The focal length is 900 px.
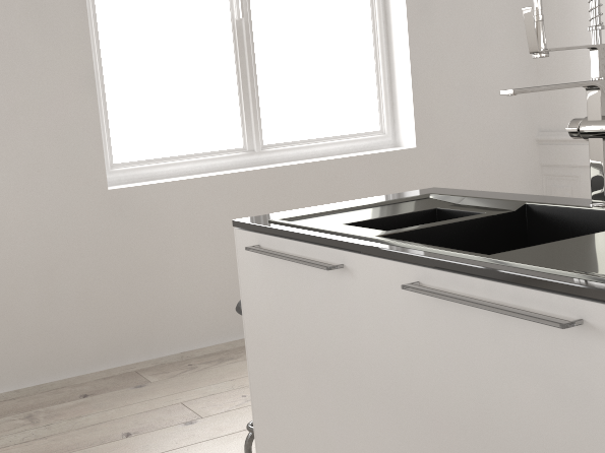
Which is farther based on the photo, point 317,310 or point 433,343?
point 317,310

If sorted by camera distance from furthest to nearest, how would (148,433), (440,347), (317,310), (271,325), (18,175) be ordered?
1. (18,175)
2. (148,433)
3. (271,325)
4. (317,310)
5. (440,347)

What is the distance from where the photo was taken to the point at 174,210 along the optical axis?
13.9ft

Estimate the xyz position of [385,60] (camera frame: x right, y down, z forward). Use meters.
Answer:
(0.45, -0.91, 4.96)

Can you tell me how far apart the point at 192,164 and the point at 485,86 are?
5.81 feet

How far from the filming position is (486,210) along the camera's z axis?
2079mm

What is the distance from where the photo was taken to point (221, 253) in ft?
14.4

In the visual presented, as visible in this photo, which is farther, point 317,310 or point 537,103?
point 537,103

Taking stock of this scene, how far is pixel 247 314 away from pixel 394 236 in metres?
0.52

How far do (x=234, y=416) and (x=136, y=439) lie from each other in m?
0.38

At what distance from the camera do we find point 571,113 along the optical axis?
5.13 meters

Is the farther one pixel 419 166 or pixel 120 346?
pixel 419 166

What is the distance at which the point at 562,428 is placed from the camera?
135 cm

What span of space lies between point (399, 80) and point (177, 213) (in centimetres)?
151

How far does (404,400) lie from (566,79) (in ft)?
12.6

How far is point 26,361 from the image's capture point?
13.0 ft

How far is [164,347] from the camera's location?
4.28 metres

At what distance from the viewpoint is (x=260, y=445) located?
2290mm

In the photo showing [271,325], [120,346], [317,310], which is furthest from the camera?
[120,346]

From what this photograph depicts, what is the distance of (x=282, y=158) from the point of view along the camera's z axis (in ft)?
15.5

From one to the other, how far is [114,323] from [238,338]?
657 millimetres

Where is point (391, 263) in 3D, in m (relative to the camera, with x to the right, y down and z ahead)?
(0.16, 0.07, 1.66)

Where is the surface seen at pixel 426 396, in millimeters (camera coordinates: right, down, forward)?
(220, 304, 1631)
